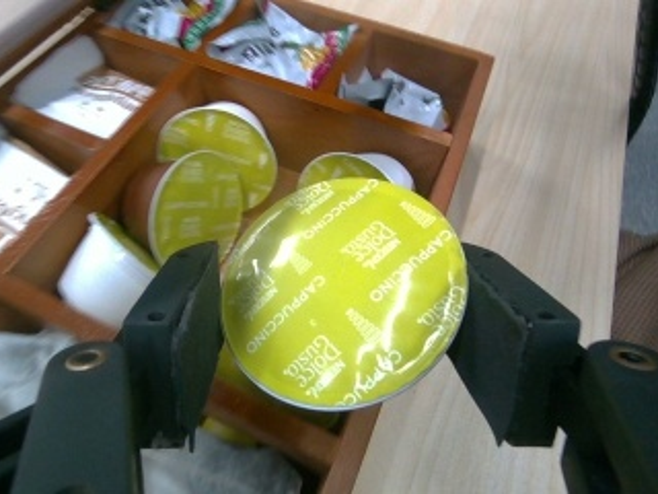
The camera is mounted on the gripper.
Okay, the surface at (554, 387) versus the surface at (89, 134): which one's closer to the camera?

The surface at (554, 387).

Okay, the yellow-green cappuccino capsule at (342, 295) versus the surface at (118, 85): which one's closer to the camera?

The yellow-green cappuccino capsule at (342, 295).

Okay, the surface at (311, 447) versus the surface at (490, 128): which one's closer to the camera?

The surface at (311, 447).

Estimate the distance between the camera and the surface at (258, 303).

8.7 cm.

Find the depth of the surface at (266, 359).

8.0 cm.

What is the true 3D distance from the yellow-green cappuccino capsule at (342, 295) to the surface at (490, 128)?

22.4 cm.

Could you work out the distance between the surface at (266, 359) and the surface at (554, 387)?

4.6 cm.

